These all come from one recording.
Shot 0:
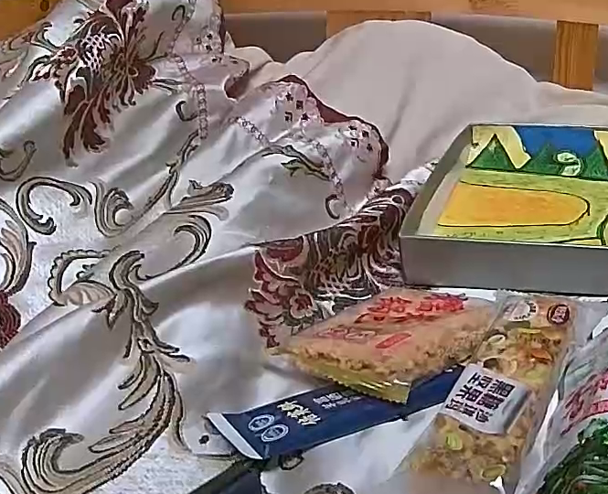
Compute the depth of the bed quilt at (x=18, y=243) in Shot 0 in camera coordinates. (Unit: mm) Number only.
406
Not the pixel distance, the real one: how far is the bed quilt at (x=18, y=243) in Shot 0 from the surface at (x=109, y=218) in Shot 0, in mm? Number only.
106
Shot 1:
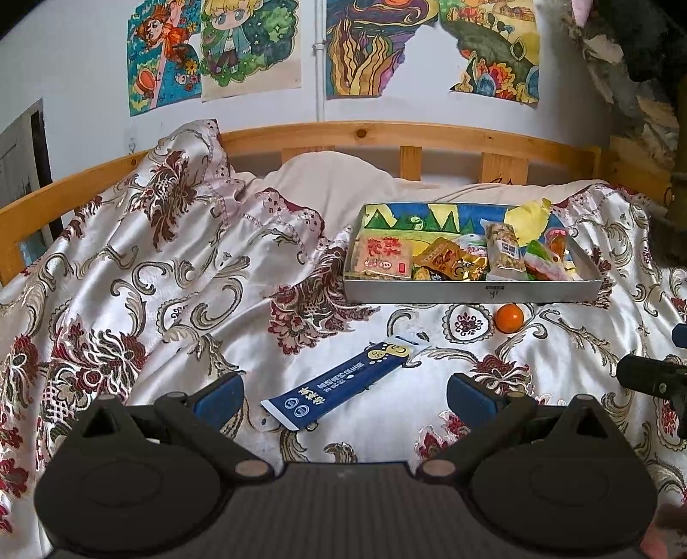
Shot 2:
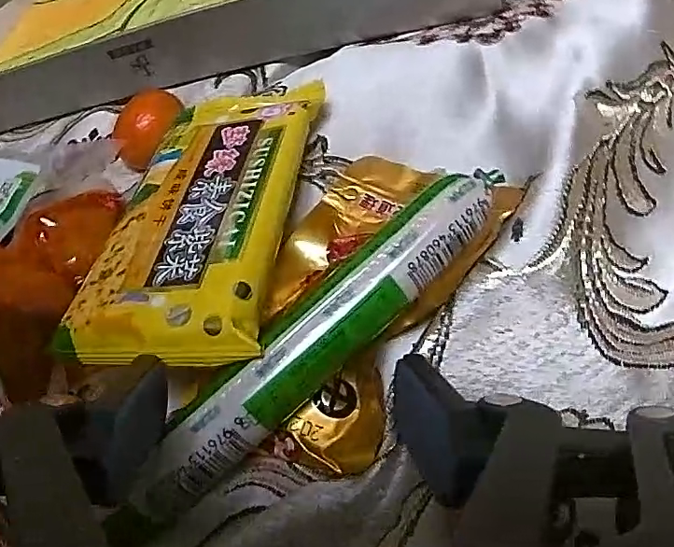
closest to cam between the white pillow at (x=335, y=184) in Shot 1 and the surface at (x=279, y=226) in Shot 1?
surface at (x=279, y=226) in Shot 1
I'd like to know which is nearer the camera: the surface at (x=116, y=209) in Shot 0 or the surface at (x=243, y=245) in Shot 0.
surface at (x=243, y=245) in Shot 0
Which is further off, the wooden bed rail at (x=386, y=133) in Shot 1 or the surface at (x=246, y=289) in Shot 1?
wooden bed rail at (x=386, y=133) in Shot 1
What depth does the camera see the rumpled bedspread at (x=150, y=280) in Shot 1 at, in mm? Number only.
348
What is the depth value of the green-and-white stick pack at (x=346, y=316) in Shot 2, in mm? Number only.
161
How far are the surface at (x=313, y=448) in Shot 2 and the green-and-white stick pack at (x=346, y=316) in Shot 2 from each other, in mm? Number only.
33
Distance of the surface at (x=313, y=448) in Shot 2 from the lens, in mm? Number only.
163
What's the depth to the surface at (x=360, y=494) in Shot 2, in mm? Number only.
154
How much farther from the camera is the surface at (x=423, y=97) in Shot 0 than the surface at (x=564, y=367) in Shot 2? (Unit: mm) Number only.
494
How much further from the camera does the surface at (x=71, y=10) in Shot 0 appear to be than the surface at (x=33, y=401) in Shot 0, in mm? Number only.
293
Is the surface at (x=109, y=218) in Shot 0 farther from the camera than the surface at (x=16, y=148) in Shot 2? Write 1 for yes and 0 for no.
1
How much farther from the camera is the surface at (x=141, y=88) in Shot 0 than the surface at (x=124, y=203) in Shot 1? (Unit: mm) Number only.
232
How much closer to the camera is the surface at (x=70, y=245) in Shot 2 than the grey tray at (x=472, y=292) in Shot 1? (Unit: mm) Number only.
168
